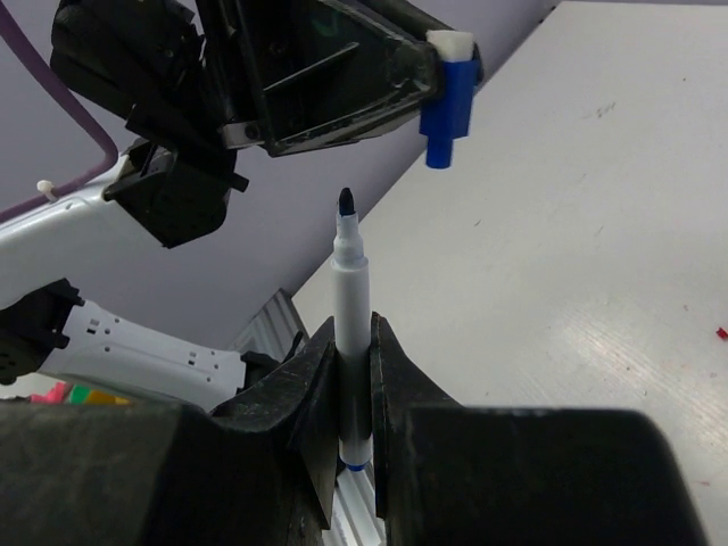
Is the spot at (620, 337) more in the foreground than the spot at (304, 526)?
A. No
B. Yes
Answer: A. No
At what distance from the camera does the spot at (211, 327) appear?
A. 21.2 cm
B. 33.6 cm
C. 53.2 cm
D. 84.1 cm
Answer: D. 84.1 cm
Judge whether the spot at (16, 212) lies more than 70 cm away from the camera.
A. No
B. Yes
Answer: A. No
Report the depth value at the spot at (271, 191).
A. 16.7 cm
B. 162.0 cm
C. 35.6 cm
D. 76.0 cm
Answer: D. 76.0 cm
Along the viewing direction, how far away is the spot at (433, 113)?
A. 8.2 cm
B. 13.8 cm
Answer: B. 13.8 cm
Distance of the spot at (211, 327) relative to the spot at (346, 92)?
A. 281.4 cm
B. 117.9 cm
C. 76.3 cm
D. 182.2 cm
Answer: C. 76.3 cm
